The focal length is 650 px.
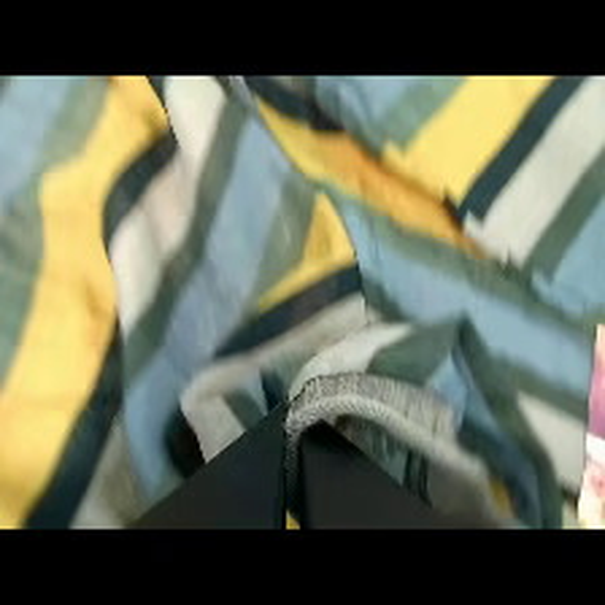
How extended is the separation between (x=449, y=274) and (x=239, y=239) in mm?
88

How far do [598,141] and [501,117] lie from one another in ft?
0.155

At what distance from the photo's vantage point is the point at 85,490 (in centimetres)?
21.8

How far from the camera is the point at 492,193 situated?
28.3 centimetres

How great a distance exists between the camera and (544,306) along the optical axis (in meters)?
0.269

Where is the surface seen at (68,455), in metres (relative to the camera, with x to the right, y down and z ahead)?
(-0.072, 0.048, 0.220)

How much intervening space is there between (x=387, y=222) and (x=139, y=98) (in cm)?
11.6

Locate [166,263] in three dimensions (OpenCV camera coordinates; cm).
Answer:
(-4.5, -1.9, 24.9)

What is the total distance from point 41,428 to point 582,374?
0.208 m

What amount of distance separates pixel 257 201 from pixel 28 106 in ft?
0.328

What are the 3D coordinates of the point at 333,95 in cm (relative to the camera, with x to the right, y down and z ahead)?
(2.3, -9.6, 28.6)

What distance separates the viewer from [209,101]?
0.274m

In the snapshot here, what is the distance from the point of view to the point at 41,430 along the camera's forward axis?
222 mm

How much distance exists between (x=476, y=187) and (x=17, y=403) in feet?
0.671

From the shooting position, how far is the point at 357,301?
0.255m

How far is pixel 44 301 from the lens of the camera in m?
0.237

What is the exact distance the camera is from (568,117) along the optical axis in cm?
30.2

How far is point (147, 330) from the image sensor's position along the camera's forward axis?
0.239m
